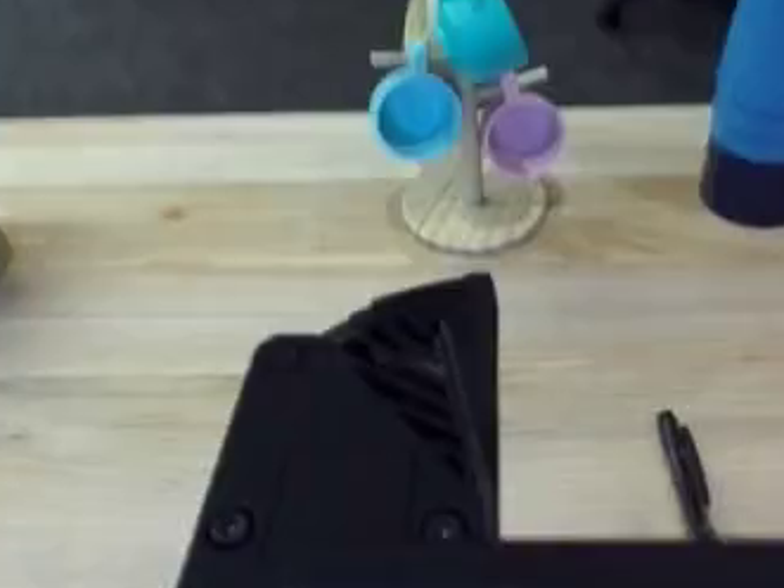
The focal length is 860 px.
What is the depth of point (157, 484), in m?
0.461
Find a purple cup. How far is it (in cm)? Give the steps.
Position in the image: (524, 129)
Edge pixels: (508, 171), (539, 97)
Apparent span = sqrt((539 - 508)**2 + (171 - 97)**2) = 80 px
Actual span ~ 5.3 cm
Distance from the camera = focal length * actual span / apparent span = 860 * 5.3 / 80 = 57.0 cm
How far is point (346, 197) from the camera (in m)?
0.632
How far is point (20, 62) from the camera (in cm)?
258.3
